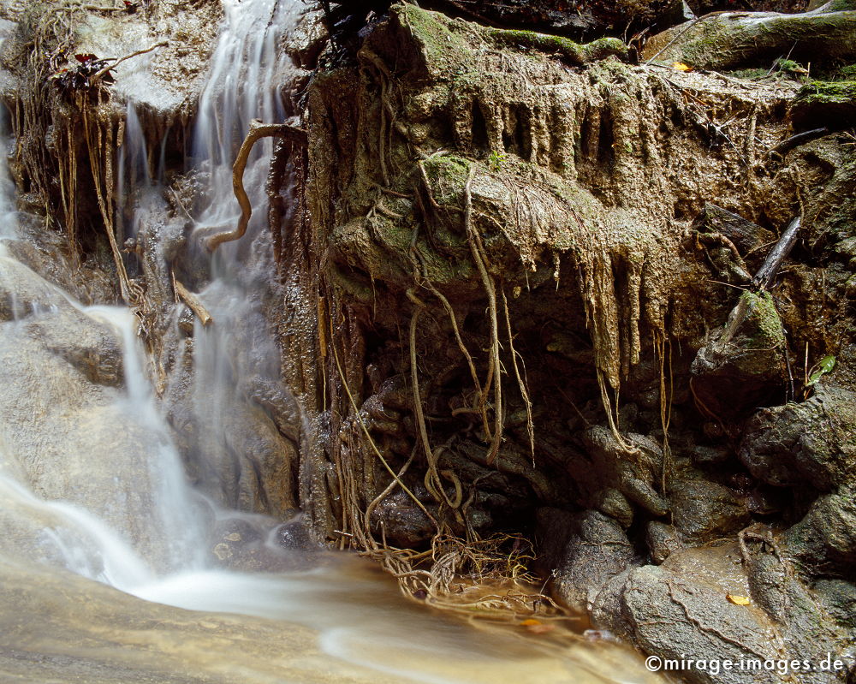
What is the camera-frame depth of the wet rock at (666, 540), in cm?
377.5
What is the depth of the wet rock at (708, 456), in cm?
396.1
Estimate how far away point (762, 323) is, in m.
3.598
